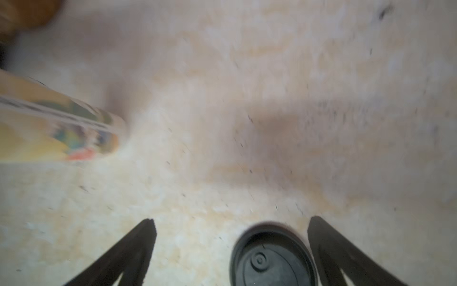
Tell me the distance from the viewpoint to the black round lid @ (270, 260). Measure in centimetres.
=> 16.3 centimeters.
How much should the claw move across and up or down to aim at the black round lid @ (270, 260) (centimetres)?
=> Right: 4.0 centimeters and down: 8.7 centimeters.
